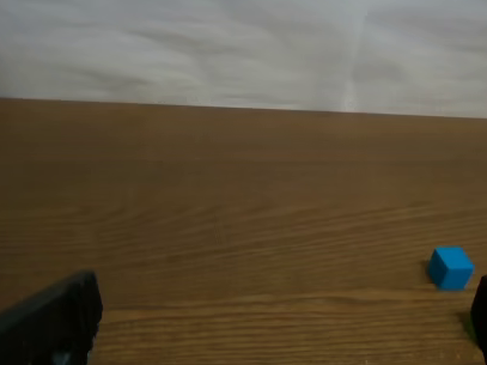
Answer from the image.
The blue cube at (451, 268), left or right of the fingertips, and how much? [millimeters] From here, 135 mm right.
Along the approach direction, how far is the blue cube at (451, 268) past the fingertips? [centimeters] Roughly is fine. About 20 cm, forward only.
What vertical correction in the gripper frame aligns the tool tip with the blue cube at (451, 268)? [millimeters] It's 164 mm down.
